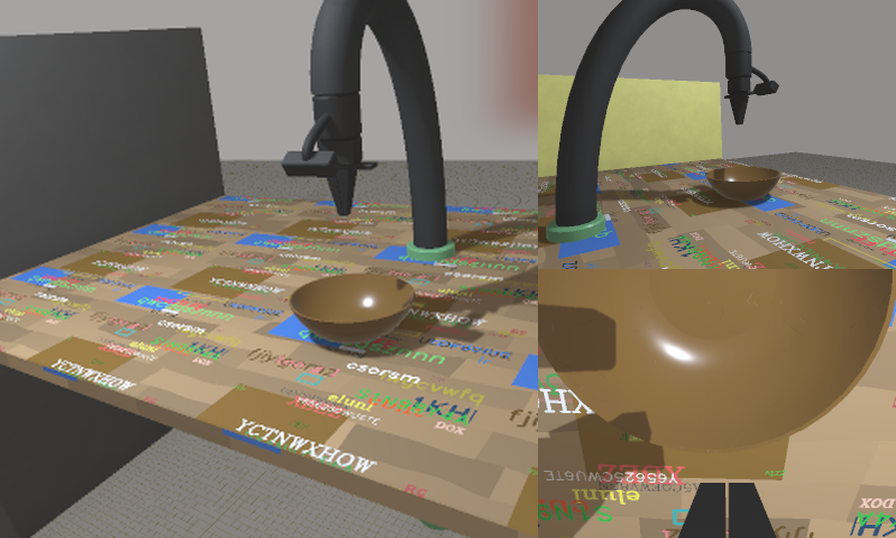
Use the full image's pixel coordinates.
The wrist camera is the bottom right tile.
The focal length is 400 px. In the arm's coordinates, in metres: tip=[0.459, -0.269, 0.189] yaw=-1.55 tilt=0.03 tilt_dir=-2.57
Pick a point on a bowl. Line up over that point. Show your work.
Bowl: pixel (709, 303)
Spot straight below the gripper: (721, 296)
Offset right in the image: about -0.008 m
Offset up in the image: about -0.004 m
Image right, in the arm's axes = (cos(yaw), sin(yaw)) = (cos(-1.55), sin(-1.55)) = (0.021, -1.000)
Image up, in the arm's axes = (-sin(yaw), cos(yaw)) = (1.000, 0.021)
Move = offset right * image right + offset up * image up = -0.008 * (0.021, -1.000) + (-0.004) * (1.000, 0.021) = (-0.004, 0.008) m
Target = tip + move = (0.459, -0.269) + (-0.004, 0.008) = (0.455, -0.261) m
Distance to move = sqrt((-0.004)^2 + 0.008^2) = 0.009 m
Already lined up (within 0.02 m)? 0.009 < 0.02, so yes
